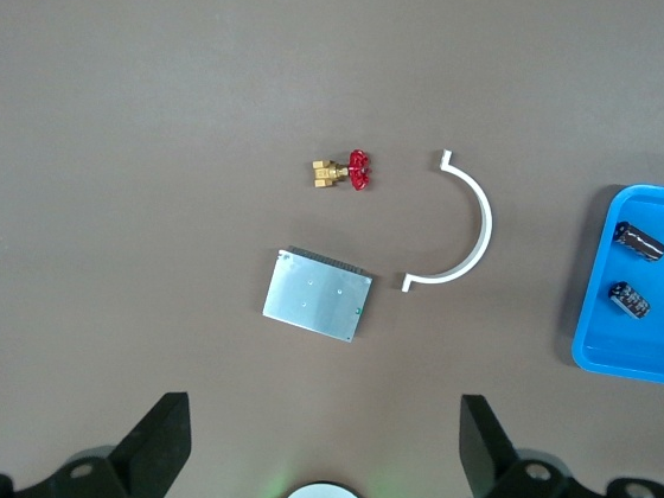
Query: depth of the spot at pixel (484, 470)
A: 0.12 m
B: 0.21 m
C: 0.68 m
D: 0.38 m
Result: A
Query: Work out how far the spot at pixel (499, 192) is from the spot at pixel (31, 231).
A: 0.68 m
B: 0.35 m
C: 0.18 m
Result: A
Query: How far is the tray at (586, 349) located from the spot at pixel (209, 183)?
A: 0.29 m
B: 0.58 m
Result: B
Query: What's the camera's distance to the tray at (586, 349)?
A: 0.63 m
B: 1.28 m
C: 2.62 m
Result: A
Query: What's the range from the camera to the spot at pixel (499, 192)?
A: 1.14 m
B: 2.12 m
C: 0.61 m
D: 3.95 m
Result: C
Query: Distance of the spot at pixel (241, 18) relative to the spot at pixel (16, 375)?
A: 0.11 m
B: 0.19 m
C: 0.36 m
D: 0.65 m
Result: D
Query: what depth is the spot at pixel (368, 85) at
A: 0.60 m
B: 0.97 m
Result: A
